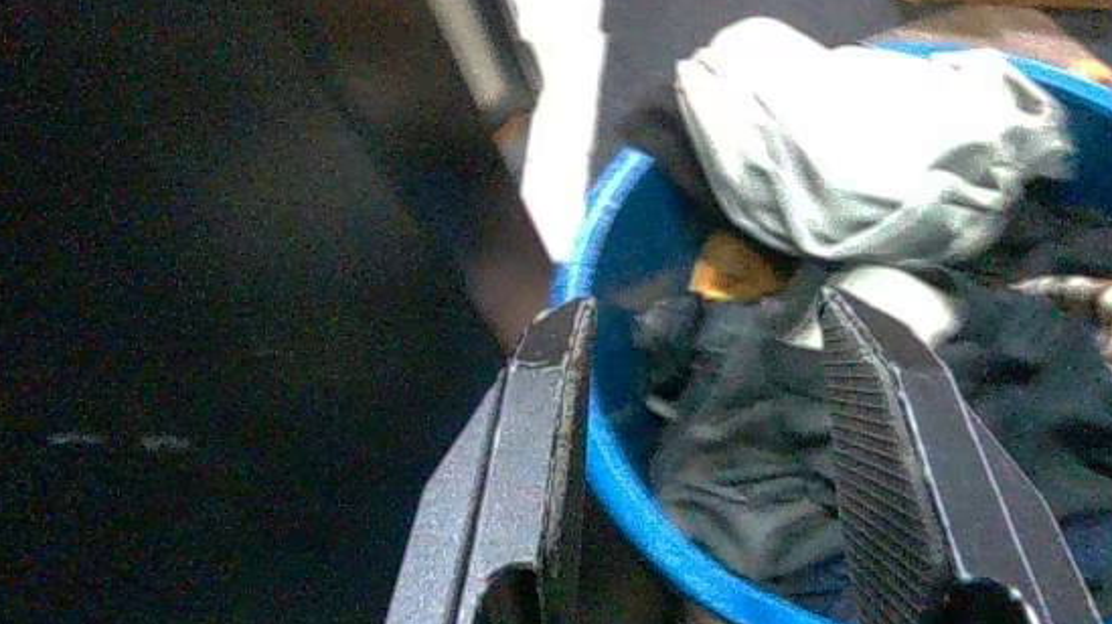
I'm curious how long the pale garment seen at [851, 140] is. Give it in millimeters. 195 mm
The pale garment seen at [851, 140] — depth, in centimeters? 37.9 cm
